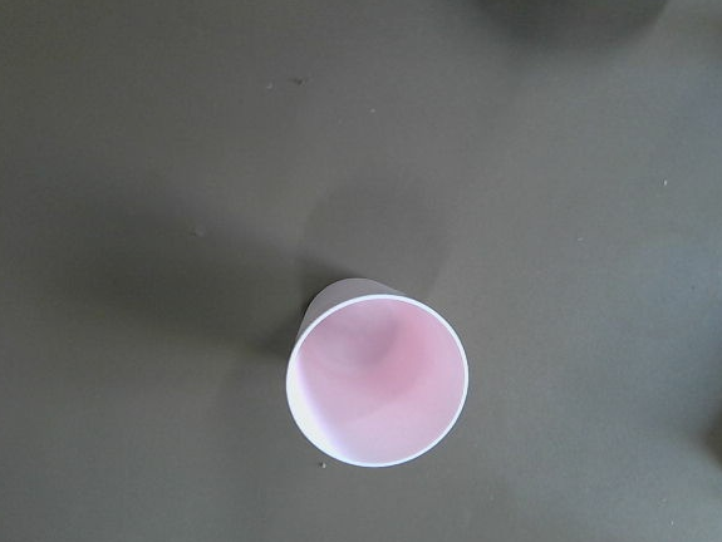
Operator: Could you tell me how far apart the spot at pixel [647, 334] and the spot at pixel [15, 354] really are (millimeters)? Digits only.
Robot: 354
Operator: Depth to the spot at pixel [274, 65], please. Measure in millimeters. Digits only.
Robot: 290
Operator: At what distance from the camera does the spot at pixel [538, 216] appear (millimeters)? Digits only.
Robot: 323
